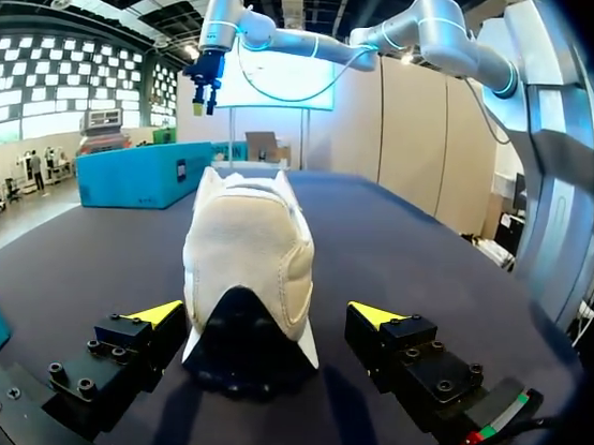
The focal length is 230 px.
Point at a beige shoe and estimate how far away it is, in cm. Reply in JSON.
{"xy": [249, 248], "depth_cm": 9.8}
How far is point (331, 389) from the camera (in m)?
0.115
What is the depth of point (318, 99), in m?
1.629
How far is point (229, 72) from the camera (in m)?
1.551
